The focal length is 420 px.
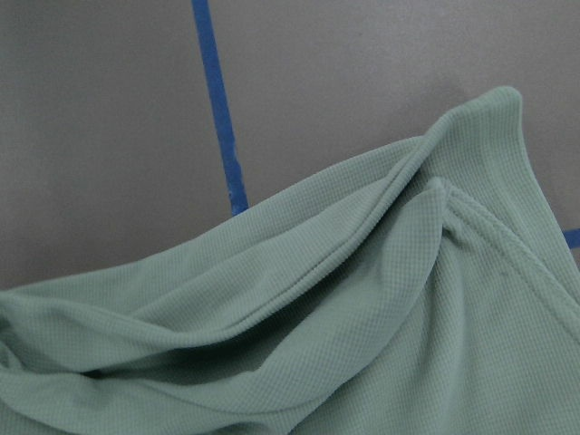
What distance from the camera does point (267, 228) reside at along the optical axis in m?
0.239

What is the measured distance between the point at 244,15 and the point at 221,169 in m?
0.095

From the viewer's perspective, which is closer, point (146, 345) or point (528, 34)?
point (146, 345)

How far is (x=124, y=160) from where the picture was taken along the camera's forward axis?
25.5cm

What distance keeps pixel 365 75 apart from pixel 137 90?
0.455 ft

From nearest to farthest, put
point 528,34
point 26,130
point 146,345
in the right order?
point 146,345
point 528,34
point 26,130

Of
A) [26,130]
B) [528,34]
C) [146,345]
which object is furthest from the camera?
[26,130]

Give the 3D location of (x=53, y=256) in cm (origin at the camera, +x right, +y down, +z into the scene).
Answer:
(-14.5, 2.4, 25.5)

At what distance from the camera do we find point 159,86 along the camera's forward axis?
0.256 metres

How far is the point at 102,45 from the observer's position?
263 mm

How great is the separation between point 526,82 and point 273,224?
16.2 centimetres

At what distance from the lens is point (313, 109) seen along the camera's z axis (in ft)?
0.802

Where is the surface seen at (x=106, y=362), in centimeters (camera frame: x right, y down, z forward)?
(-9.6, 7.7, 21.8)

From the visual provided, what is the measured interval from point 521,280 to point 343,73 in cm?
14.9

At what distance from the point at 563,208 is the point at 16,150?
323 millimetres

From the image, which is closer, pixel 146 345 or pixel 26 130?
pixel 146 345

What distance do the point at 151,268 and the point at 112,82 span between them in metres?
0.118

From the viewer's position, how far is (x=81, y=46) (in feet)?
0.868

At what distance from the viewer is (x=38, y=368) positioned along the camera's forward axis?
0.738ft

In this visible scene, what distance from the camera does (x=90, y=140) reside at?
259 mm

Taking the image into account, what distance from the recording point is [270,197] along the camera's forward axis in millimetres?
242

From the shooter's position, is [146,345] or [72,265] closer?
[146,345]

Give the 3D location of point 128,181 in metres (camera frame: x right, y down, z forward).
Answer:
(-0.099, -0.021, 0.254)
